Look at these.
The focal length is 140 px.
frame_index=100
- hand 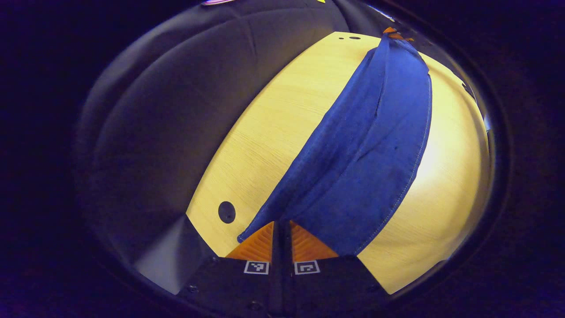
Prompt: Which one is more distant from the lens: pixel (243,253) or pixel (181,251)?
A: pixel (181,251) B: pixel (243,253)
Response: A

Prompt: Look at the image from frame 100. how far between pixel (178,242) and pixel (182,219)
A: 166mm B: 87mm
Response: B

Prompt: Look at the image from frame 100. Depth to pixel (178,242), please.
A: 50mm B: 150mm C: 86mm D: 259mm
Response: D

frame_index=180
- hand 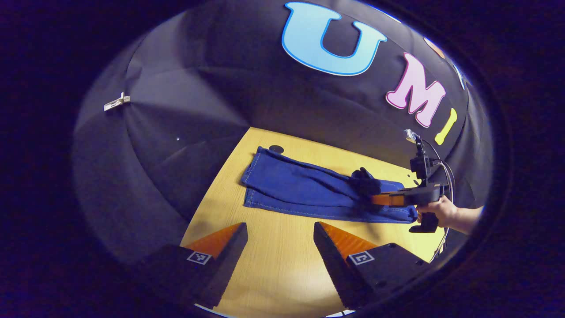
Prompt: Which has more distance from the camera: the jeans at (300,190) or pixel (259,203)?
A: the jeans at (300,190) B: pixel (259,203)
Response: A

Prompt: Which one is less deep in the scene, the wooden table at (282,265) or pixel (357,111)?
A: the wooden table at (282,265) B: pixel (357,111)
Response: A

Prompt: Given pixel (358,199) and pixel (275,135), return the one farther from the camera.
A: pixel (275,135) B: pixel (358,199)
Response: A

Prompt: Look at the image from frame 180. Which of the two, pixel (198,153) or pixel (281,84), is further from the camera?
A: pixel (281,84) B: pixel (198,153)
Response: B

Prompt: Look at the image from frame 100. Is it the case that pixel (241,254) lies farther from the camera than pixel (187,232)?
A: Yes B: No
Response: B

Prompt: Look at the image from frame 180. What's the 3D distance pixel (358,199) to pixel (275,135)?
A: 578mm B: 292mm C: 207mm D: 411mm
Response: D

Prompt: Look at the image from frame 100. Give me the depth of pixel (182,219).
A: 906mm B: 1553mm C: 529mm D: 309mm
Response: D

